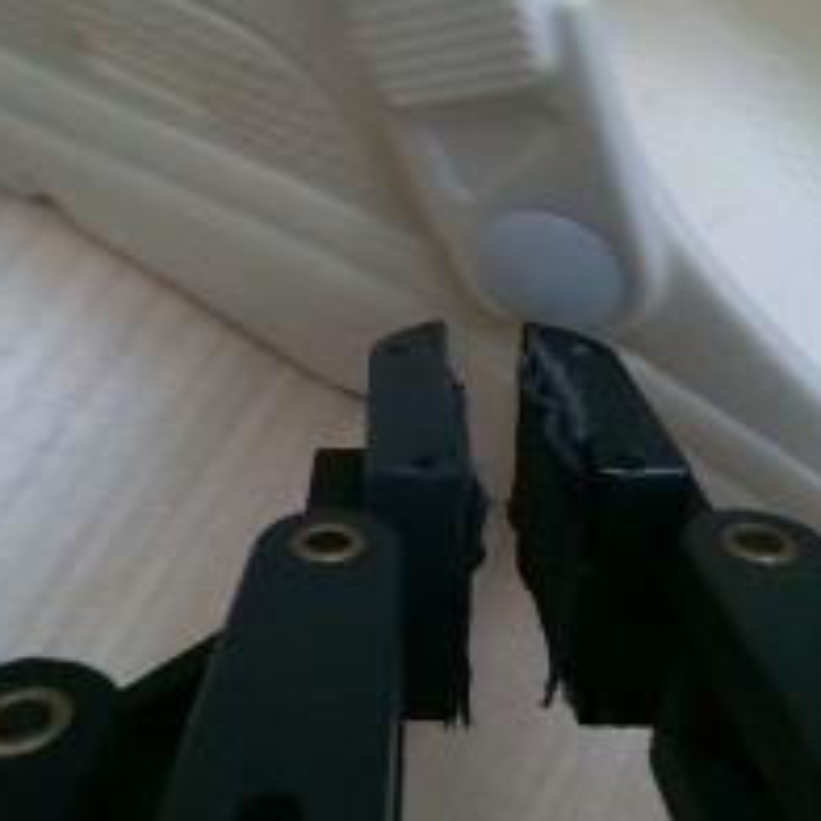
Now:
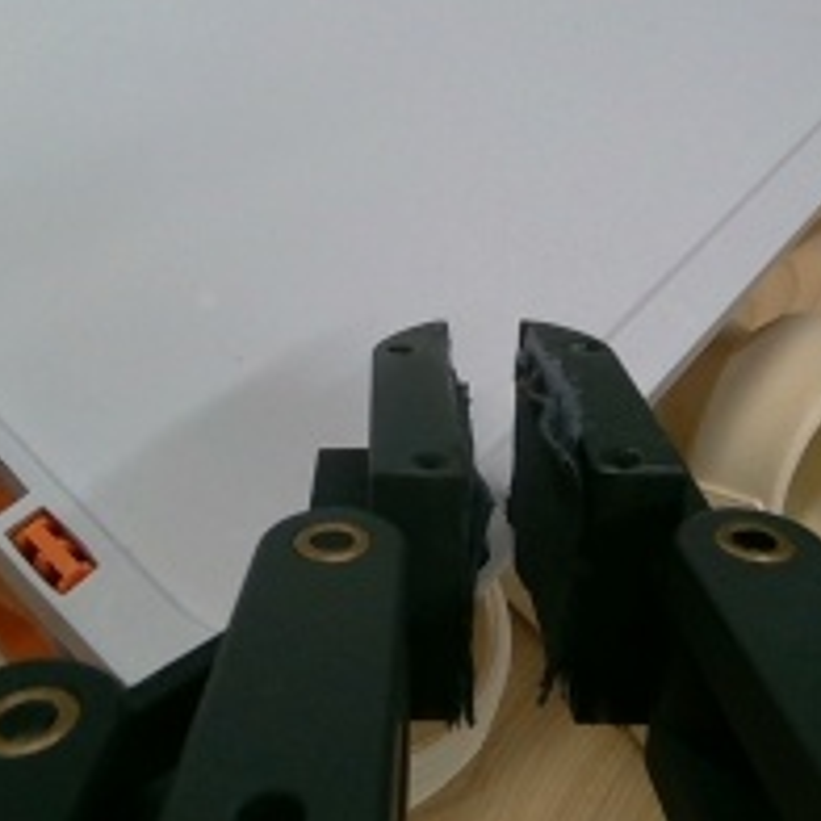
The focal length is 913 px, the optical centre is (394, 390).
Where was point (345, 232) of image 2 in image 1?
out of view
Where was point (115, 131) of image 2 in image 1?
out of view
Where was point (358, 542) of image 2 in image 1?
on the gripper
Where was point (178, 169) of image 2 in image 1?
out of view
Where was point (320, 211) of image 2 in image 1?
out of view
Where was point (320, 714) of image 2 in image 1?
on the gripper
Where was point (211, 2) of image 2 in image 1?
out of view
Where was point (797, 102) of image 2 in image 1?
out of view
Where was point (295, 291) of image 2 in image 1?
out of view
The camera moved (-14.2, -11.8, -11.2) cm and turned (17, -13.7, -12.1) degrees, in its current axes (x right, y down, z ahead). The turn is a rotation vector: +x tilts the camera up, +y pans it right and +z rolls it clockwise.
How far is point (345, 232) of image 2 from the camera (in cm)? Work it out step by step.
Match in image 1: out of view, so can't triangulate
Depth ≈ 14.6 cm
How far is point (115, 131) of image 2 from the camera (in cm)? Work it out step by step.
Match in image 1: out of view, so can't triangulate
Depth ≈ 15.2 cm
